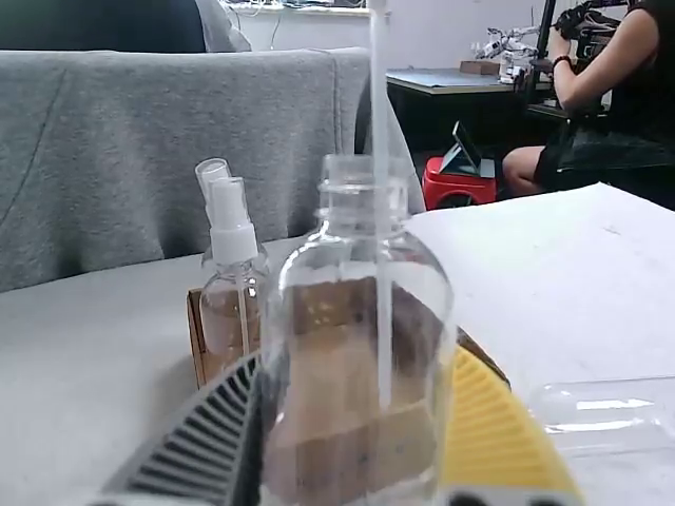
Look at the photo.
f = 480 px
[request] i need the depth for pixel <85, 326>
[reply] About 39.3 cm
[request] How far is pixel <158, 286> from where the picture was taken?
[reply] About 44.6 cm
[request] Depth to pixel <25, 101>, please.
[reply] About 37.2 cm
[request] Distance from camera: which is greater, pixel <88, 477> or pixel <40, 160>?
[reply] Pixel <40, 160>
